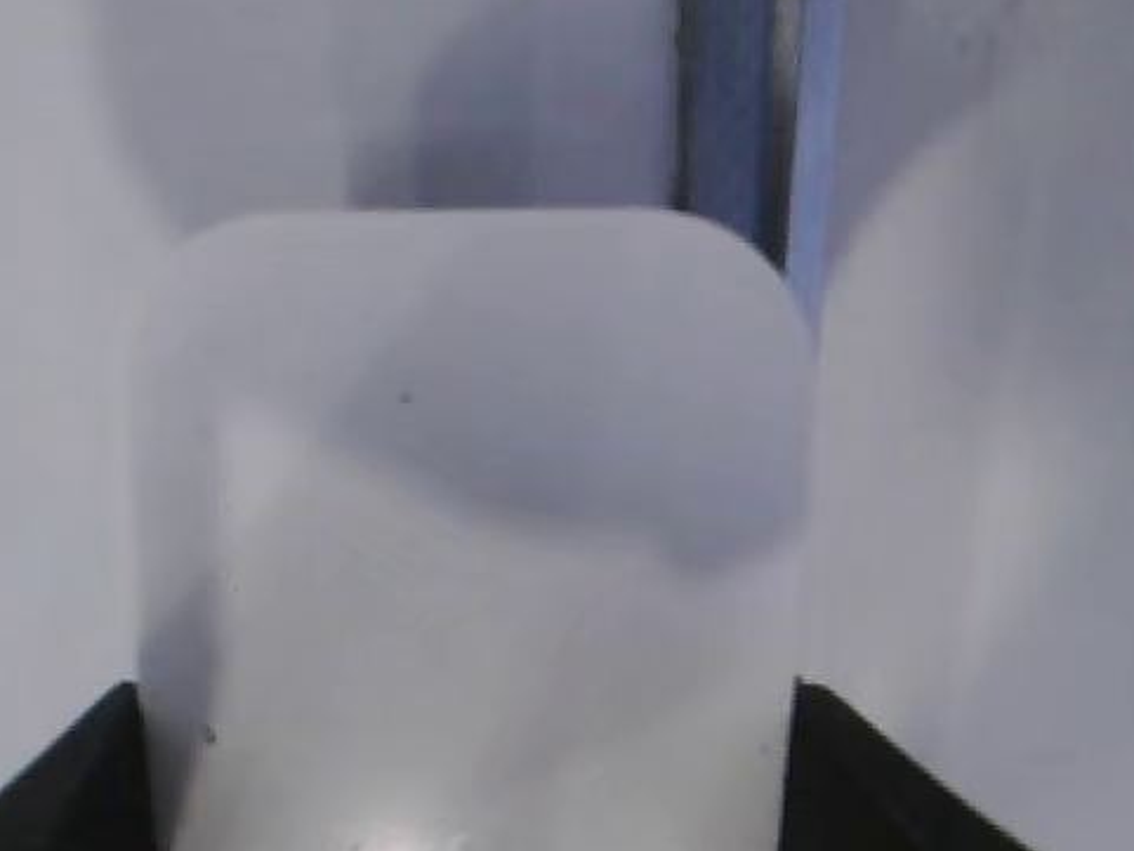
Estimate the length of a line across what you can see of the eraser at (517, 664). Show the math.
Physical span ≈ 5.9 cm
Edge pixels: (142, 664), (790, 664)
Span in pixels = 790 − 142 = 648 px
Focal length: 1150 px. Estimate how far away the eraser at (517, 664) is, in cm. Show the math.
Distance = focal length × physical span / span in pixels = 1150 × 5.9 / 648 = 10.5 cm
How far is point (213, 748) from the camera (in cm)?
10.7
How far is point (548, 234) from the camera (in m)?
0.10
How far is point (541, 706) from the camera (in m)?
0.11
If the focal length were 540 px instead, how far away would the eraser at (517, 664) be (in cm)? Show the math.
Distance = focal length × physical span / span in pixels = 540 × 5.9 / 648 = 4.9 cm
